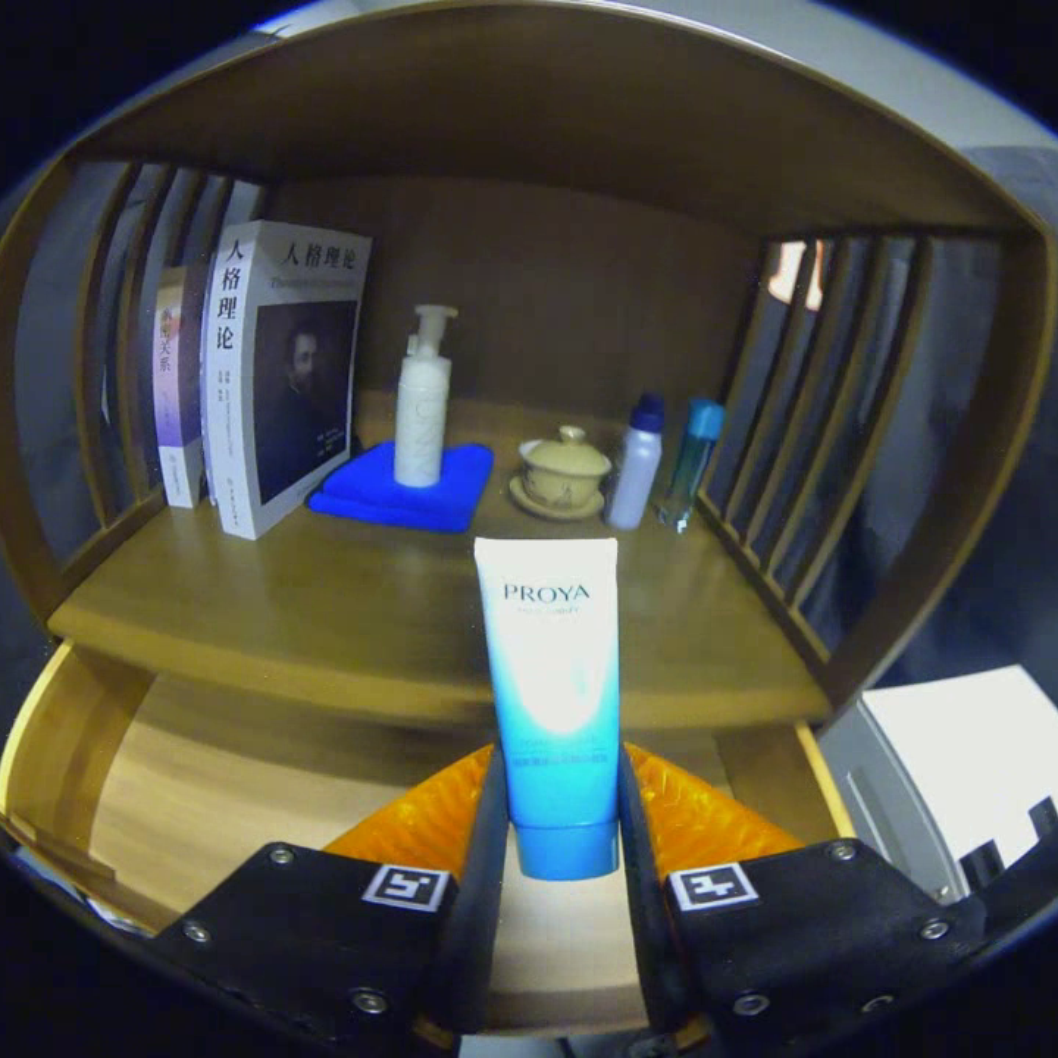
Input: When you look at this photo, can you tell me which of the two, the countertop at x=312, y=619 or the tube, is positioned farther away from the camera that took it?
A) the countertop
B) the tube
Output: A
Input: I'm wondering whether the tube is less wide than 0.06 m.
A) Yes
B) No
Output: A
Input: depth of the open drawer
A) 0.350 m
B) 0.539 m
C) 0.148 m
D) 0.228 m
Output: D
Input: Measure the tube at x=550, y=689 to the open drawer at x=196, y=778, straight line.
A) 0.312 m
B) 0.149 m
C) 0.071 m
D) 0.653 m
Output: A
